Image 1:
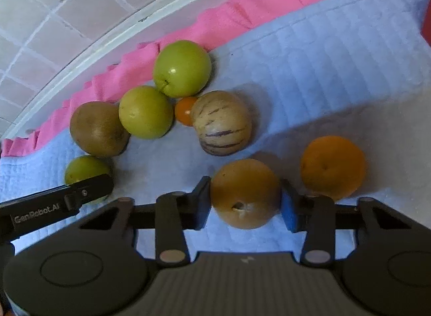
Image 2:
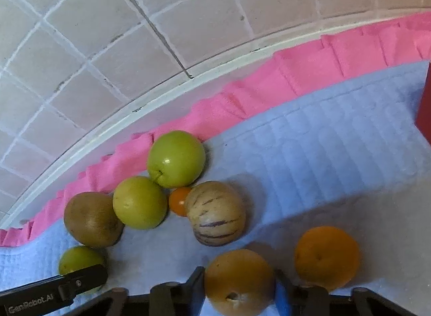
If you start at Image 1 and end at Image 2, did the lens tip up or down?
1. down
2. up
2. up
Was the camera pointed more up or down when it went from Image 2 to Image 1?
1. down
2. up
1. down
